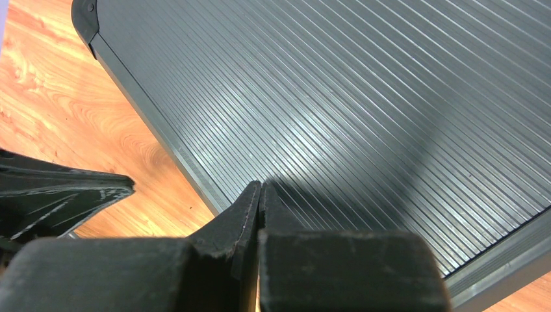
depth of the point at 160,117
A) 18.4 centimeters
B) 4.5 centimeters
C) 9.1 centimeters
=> A
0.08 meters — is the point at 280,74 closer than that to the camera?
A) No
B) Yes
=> A
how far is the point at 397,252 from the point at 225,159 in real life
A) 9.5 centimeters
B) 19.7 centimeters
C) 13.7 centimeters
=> C
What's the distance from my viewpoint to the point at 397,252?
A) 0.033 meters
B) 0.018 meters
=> A
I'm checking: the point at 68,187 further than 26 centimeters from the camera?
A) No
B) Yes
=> A
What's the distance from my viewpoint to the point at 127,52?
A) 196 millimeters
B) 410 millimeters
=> A
